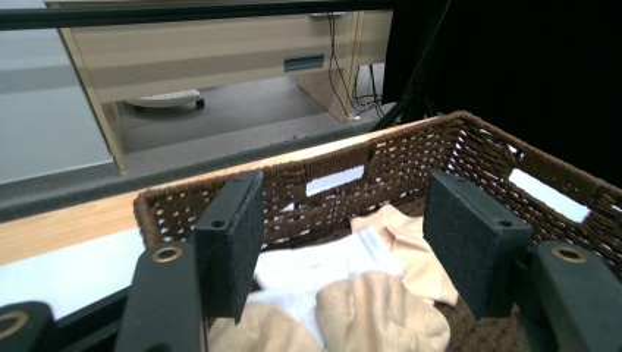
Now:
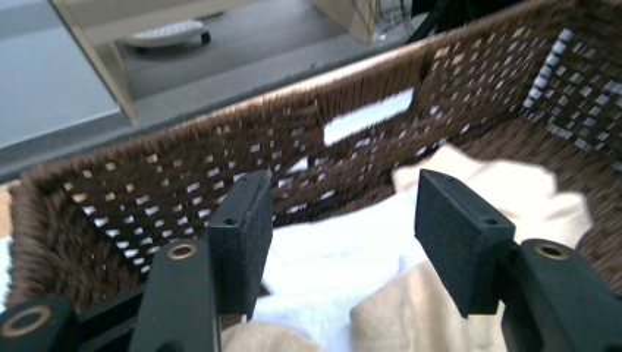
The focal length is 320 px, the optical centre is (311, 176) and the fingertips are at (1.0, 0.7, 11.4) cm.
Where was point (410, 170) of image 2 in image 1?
[363, 219]
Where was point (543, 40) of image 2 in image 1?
[447, 141]
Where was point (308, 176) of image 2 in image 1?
[293, 216]
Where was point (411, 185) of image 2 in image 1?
[362, 229]
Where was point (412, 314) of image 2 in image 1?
[354, 299]
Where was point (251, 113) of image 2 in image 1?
[266, 171]
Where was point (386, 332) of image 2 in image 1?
[337, 305]
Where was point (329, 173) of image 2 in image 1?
[307, 215]
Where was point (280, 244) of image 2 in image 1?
[270, 261]
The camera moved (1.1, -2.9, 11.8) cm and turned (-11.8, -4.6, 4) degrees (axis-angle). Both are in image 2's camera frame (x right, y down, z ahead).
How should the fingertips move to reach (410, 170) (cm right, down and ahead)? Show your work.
Match in image 1: (363, 219)
Lens distortion: small
With the camera's turn undone = (363, 219) rotated by (11.8, 4.6, -4) degrees = (390, 148)
Parallax in y = 148 - 170 = -22 px
Pixels from centre = 148 - 176 = -28 px
Depth = (focal length × move down - pixels from centre × move ahead) / parallax = (320 × (-2.9) - (-28) × 11.8) / (-22) = (-928 - (-330.4)) / (-22) = -597.6 / (-22) = 27.2 cm
Right of the camera = (x - centre x) × depth / focal length = (410 - 311) × 27.2 / 320 = 8.4 cm
Down from the camera = (y - centre y) × depth / focal length = (170 - 176) × 27.2 / 320 = -0.5 cm
From the fingertips = (right, down, depth) - fingertips = (8.4, -0.5, 27.2) - (1.0, 0.7, 11.4) = (7.4, -1.2, 15.8) cm
Would closing now pinch that exact spot? no
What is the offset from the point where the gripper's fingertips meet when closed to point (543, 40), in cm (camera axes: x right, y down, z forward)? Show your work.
Match in image 1: (447, 141)
Lens distortion: small
With the camera's turn undone = (447, 141) rotated by (11.8, 4.6, -4) degrees = (481, 57)
Parallax in x = 481 - 543 = -62 px
Pixels from centre = 481 - 311 = 170 px
Depth = (focal length × move right - pixels from centre × move ahead) / parallax = (320 × 1.1 - 170 × 11.8) / (-62) = (352 - 2006) / (-62) = -1654 / (-62) = 26.7 cm
Right of the camera ≈ 19.6 cm
Down from the camera ≈ -11.6 cm
From the fingertips = (right, down, depth) - fingertips = (19.6, -11.6, 26.7) - (1.0, 0.7, 11.4) = (18.6, -12.3, 15.3) cm
Would closing now pinch that exact spot? no
